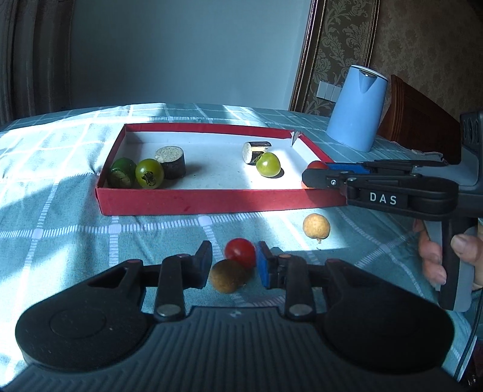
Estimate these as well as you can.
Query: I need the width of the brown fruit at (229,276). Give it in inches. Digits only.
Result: 1.1
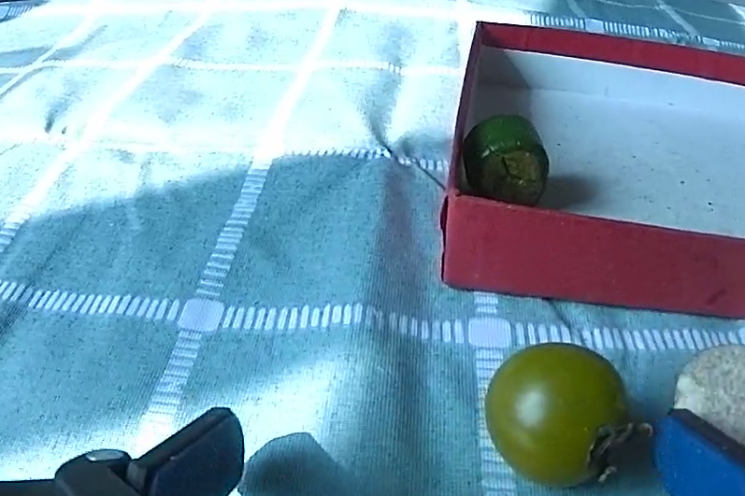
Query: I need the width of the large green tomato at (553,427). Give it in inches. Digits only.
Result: 1.3
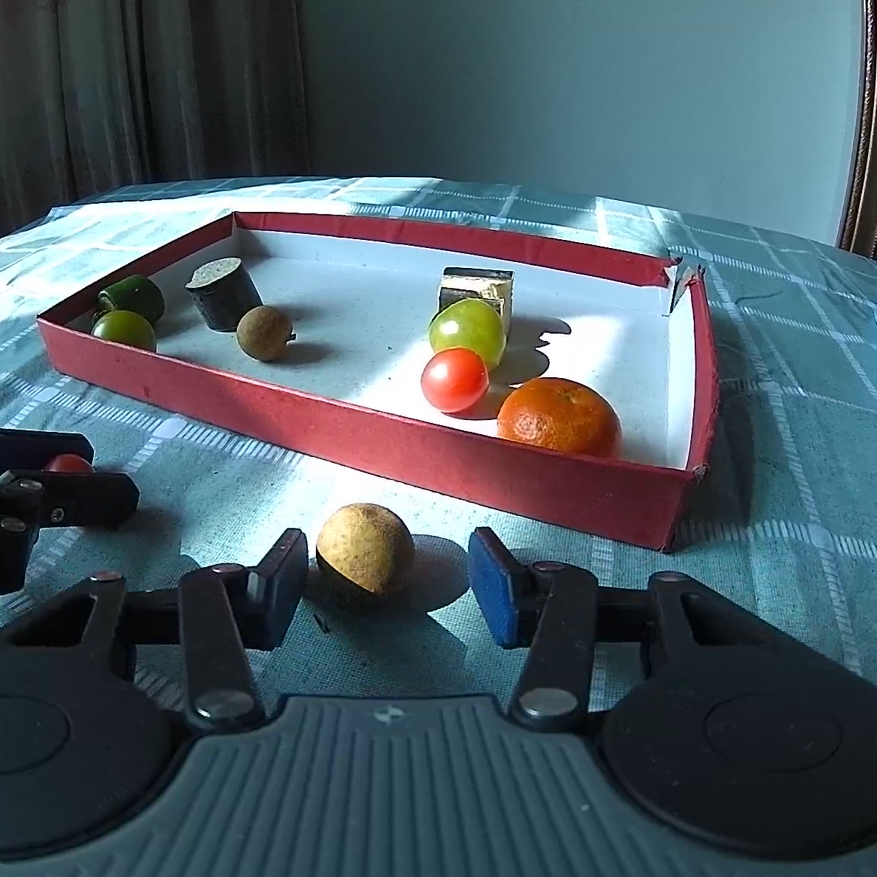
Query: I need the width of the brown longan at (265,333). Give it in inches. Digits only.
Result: 1.0
